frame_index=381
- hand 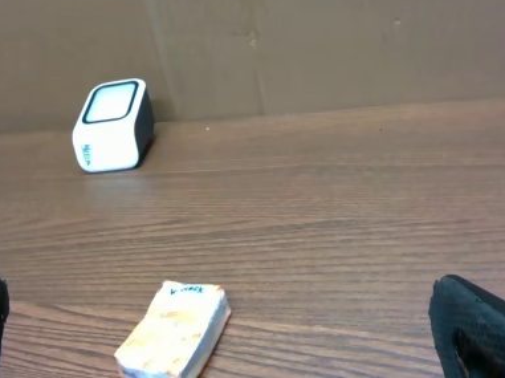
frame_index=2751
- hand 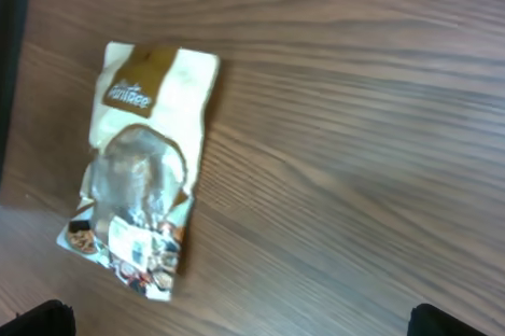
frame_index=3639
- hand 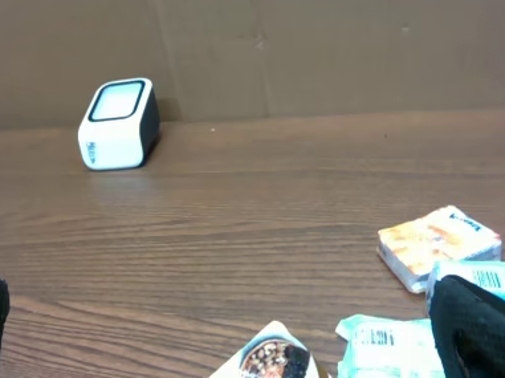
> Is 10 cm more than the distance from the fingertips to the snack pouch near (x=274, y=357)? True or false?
False.
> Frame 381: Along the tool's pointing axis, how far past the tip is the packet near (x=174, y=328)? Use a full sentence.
The forward distance from the fingertips along the tool axis to the packet near (x=174, y=328) is 14 cm.
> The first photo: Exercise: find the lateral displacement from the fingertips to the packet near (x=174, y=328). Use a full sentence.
The off-center distance of the packet near (x=174, y=328) from the gripper centerline is 4 cm to the left.
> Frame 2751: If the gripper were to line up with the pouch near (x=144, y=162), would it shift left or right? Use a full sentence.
The side of the gripper that the pouch near (x=144, y=162) is on is the left.
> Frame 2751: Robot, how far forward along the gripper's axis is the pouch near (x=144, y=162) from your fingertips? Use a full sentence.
The fingertips would draw even with the pouch near (x=144, y=162) after a forward move of 23 cm.
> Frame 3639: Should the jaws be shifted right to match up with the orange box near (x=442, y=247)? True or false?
True.
